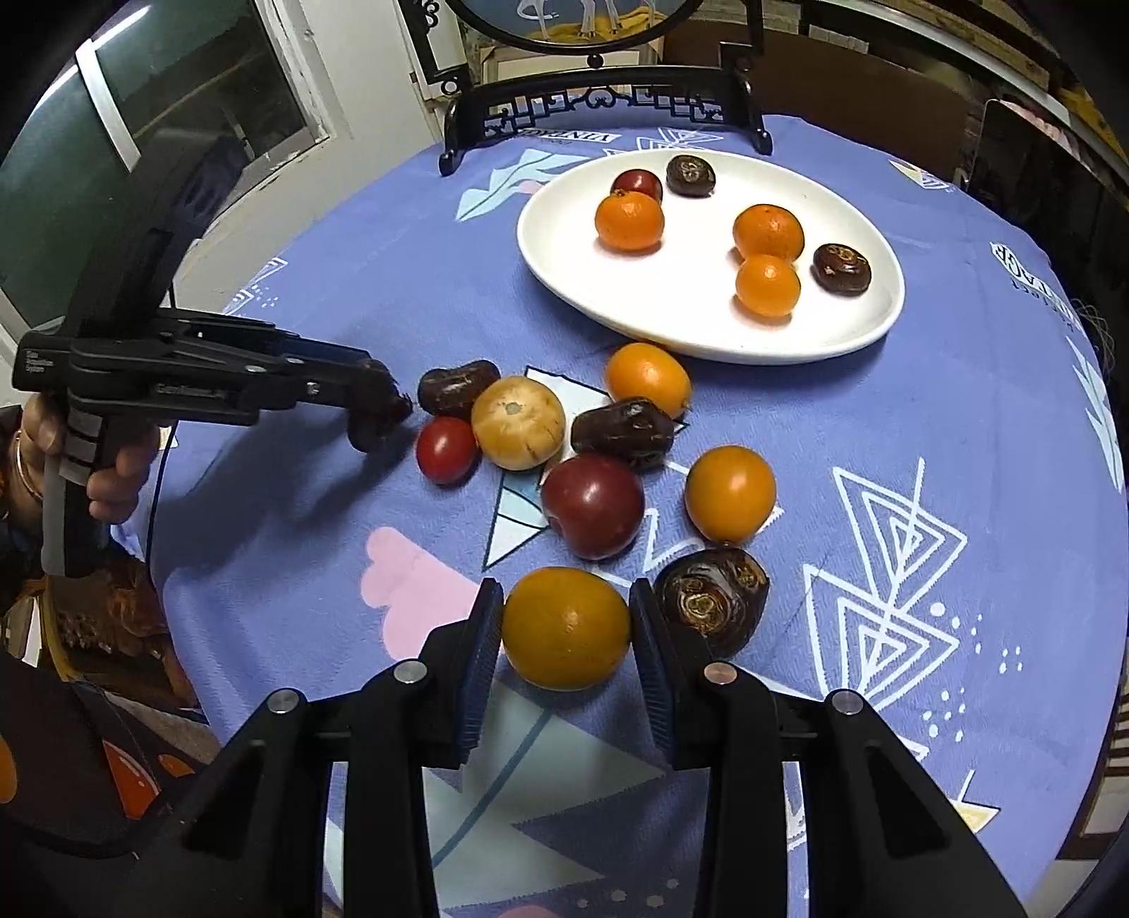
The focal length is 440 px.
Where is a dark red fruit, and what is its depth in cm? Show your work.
Position in the image: (590, 498)
Edges: (562, 462), (628, 544)
Size in pixels = √((628 − 562)² + (544 − 462)²) = 105 px
Physical size ≈ 3.9 cm
Depth = focal length × physical size / size in pixels = 440 × 3.9 / 105 = 16.3 cm
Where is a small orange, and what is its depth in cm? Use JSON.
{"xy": [629, 218], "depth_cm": 23.0}
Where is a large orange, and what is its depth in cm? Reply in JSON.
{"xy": [566, 623], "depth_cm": 10.5}
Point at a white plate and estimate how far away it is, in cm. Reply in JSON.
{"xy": [672, 298], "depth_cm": 23.2}
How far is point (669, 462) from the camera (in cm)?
19.3
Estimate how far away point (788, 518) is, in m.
0.171
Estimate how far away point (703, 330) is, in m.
0.217
